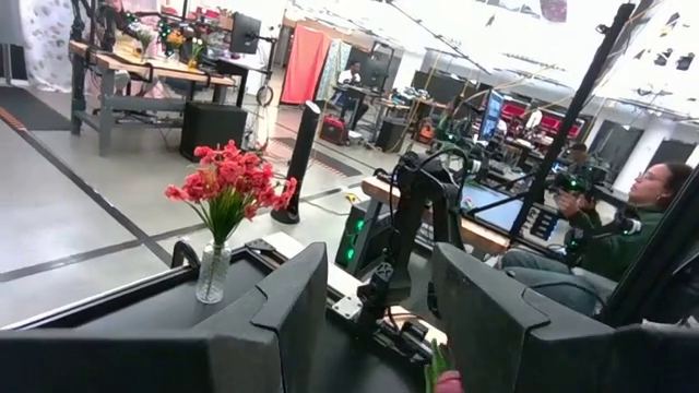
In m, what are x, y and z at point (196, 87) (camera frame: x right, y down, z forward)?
(-1.684, -1.208, 3.808)

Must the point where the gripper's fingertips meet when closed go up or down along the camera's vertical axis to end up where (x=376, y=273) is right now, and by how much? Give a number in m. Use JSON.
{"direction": "down", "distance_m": 0.133}

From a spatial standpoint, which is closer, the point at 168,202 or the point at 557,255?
the point at 557,255

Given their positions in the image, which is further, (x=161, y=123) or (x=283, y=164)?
(x=283, y=164)

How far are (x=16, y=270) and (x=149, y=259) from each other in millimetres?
572

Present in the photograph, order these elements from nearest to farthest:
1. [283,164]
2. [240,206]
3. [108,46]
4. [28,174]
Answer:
[240,206] → [28,174] → [108,46] → [283,164]

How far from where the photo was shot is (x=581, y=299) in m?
1.752

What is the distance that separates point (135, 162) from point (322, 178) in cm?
196.9

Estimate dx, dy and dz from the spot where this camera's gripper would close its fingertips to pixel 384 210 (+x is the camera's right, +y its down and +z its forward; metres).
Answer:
(0.185, 0.044, 1.976)

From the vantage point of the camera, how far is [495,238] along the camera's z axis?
5.455 feet

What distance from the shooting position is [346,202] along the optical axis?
383.3 centimetres

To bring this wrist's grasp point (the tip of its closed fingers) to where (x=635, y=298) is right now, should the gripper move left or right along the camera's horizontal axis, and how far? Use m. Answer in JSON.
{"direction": "right", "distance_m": 0.394}

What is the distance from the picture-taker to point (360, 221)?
96.73 inches

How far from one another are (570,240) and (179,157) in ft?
11.430

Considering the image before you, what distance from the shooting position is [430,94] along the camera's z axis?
18.399ft

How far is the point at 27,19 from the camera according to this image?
3527mm

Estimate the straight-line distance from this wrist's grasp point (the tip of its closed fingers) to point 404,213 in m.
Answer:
0.593

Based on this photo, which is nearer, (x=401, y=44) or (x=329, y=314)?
(x=329, y=314)

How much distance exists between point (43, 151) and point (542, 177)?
3675 mm

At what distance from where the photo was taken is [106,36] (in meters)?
3.077

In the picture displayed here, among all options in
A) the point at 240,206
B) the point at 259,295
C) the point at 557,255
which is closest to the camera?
the point at 259,295

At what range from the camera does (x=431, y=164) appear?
67.9 centimetres

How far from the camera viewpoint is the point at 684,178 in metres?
1.657

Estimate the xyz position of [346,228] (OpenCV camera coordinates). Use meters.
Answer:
(-0.035, 0.209, 2.538)

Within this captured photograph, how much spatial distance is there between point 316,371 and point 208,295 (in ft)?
0.887

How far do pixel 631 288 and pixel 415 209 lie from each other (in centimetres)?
35.3

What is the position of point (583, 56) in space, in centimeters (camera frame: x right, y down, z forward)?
(298.8, -184.5, 450.5)
